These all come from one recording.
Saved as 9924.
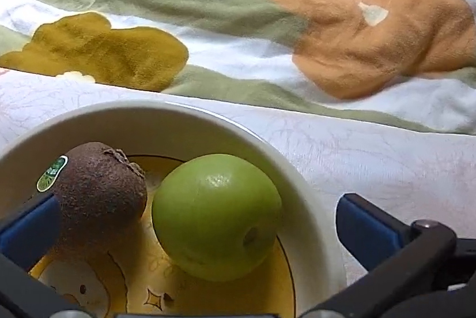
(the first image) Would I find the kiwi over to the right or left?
Left
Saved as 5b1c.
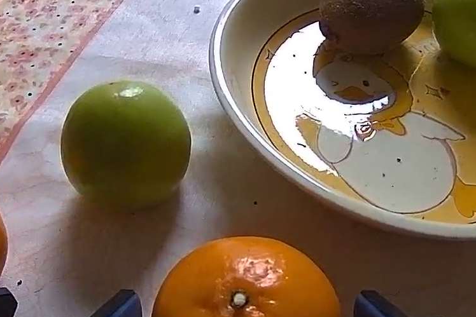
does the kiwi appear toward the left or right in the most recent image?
Right
